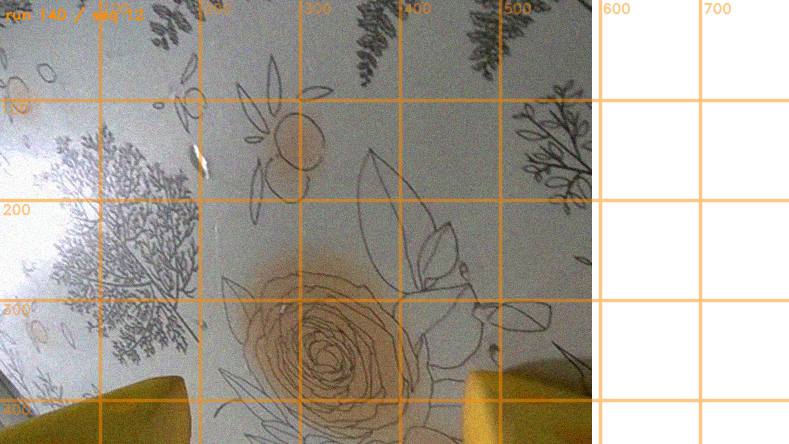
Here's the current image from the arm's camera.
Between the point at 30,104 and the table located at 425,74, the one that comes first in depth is the table located at 425,74.
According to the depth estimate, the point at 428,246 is 9 cm from the camera.
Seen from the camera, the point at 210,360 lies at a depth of 13 cm.
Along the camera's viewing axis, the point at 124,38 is 11 cm out.
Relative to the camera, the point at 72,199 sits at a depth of 14 cm.
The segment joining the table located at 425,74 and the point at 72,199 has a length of 10 cm.
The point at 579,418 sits 7 cm from the camera.
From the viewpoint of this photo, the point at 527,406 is 8 cm away.
